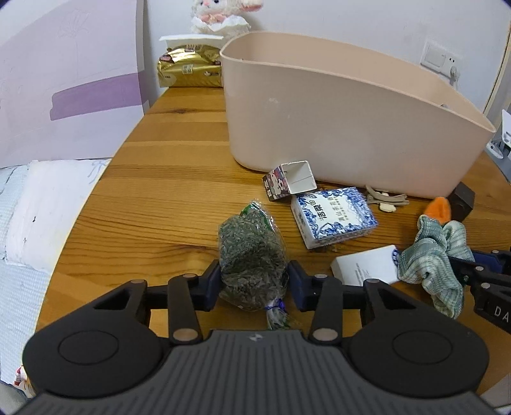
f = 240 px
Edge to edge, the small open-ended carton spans 1 in.
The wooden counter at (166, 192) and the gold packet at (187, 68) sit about 11 in from each other.
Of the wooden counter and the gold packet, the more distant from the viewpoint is the gold packet.
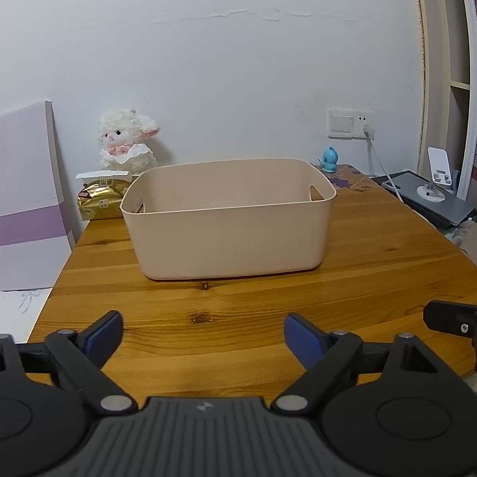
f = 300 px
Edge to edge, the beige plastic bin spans 10 in.
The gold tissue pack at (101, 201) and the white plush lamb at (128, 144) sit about 6 in from each other.
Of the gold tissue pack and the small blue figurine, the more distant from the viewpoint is the small blue figurine.
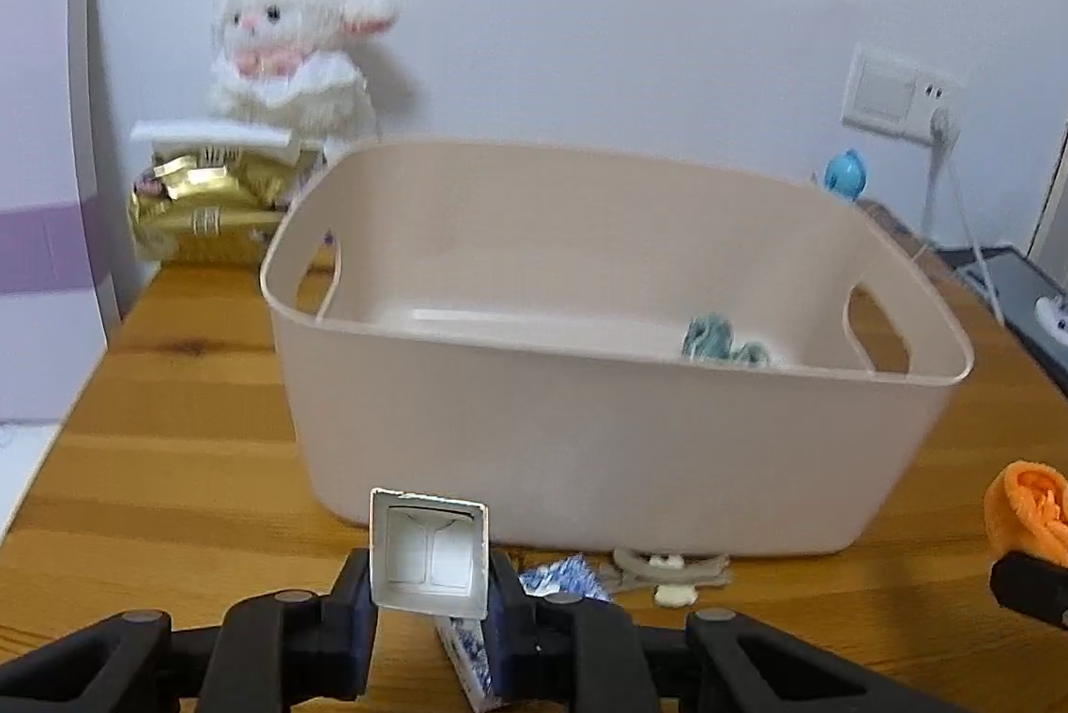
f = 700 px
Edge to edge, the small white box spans 1 in.
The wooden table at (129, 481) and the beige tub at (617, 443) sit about 9 in from each other.
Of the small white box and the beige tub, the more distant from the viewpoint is the beige tub.
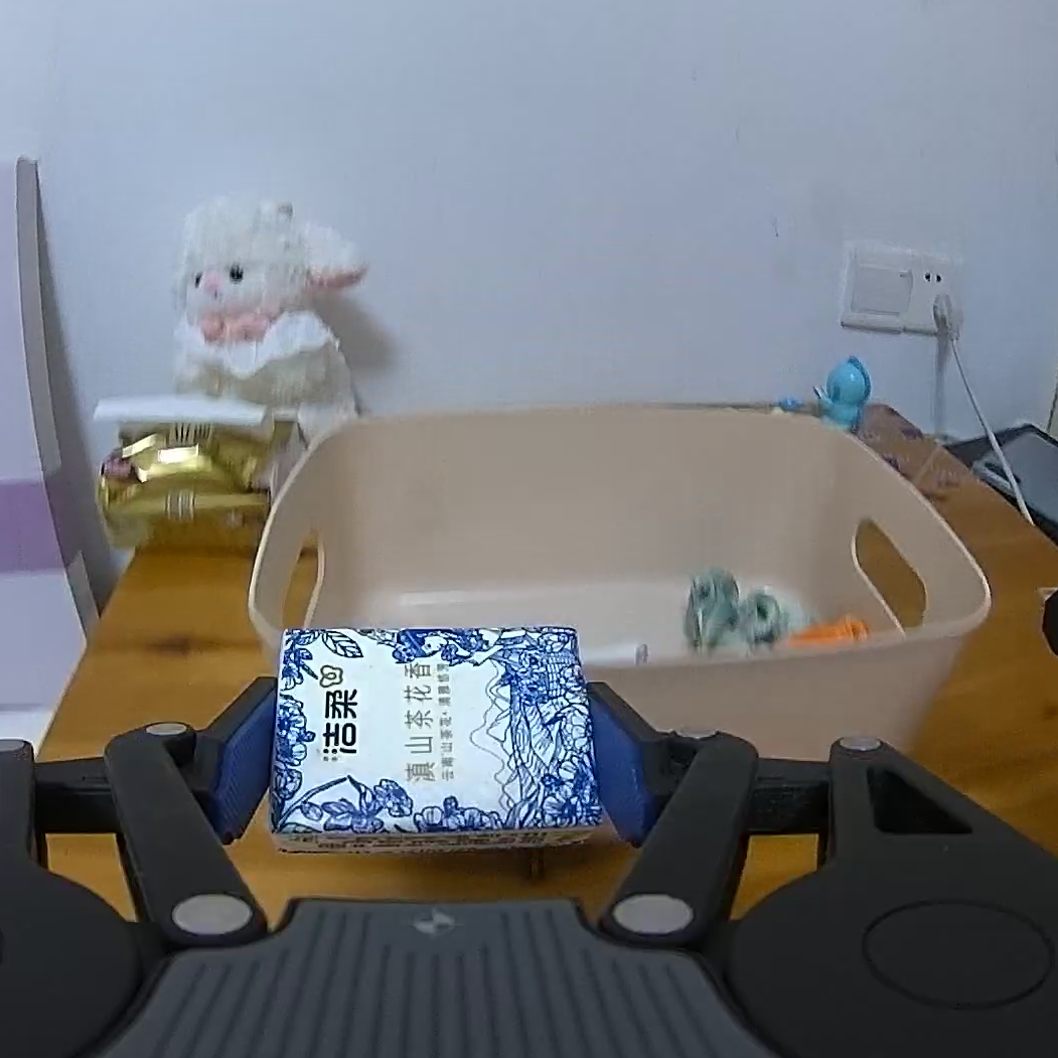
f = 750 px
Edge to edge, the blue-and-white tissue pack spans 2 in.
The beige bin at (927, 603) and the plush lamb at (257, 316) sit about 19 in from each other.
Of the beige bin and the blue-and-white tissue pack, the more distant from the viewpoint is the beige bin.
